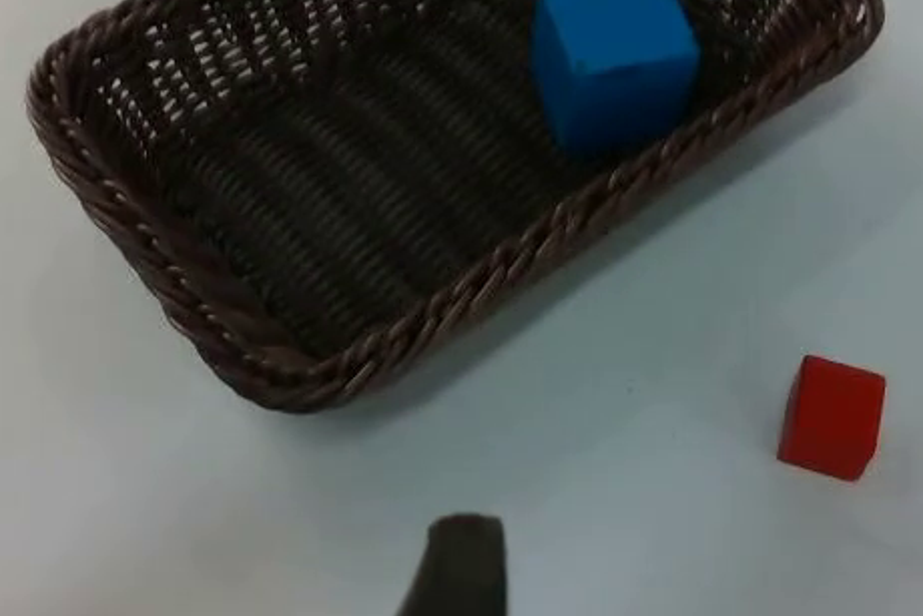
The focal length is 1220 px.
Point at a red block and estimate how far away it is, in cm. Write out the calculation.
Location: (837, 400)
Edges: (819, 470), (848, 366)
Size in the image = √((848 - 819)² + (470 - 366)²) = 108 px
Real size ≈ 3.8 cm
Depth = focal length × real size / size in the image = 1220 × 3.8 / 108 = 42.9 cm
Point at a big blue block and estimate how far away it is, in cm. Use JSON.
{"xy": [614, 45], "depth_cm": 45.7}
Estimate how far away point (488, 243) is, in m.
0.48
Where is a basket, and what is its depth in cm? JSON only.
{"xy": [297, 129], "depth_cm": 51.2}
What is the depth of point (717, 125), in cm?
43.6
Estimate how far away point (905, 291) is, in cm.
47.5
